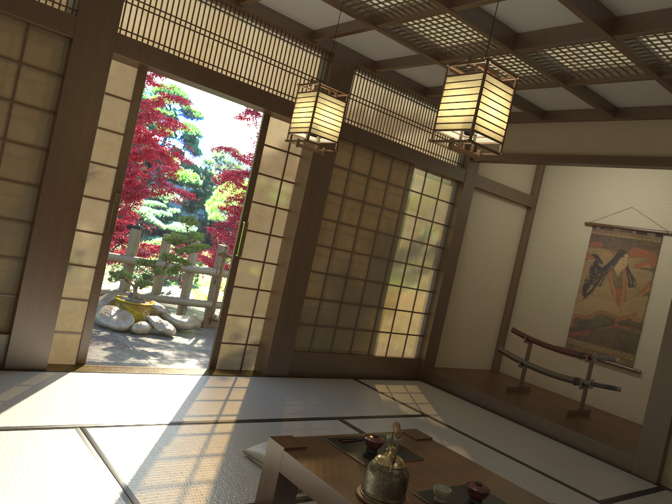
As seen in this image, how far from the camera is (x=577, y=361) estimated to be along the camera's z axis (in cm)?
656

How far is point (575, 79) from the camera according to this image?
457 cm

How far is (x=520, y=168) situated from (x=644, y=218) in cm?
150

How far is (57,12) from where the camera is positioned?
3.72 m

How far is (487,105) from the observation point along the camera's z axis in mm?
2429

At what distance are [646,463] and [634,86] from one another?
2958mm

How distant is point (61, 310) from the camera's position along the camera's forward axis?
419 cm

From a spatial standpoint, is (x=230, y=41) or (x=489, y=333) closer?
(x=230, y=41)

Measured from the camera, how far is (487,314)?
7.11 metres

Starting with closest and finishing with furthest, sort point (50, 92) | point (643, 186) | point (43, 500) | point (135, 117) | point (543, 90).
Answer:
point (43, 500)
point (50, 92)
point (135, 117)
point (543, 90)
point (643, 186)

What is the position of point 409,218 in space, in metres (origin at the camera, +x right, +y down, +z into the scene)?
(0.76, -0.35, 6.06)

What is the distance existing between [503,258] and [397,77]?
9.10 ft

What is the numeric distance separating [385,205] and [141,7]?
2836mm

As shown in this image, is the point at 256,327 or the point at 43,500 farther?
the point at 256,327

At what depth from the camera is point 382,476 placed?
7.25 ft

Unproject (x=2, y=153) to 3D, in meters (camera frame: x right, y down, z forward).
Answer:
(-2.13, -0.63, 3.72)

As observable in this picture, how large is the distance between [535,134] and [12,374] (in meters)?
5.01

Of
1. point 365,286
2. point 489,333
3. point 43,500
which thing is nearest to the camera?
point 43,500

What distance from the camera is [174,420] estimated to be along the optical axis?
3.59 meters

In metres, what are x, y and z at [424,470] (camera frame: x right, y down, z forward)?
(0.41, 1.02, 2.70)

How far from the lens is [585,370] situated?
21.3 feet

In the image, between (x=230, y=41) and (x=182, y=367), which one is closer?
(x=230, y=41)

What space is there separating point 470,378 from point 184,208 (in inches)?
265
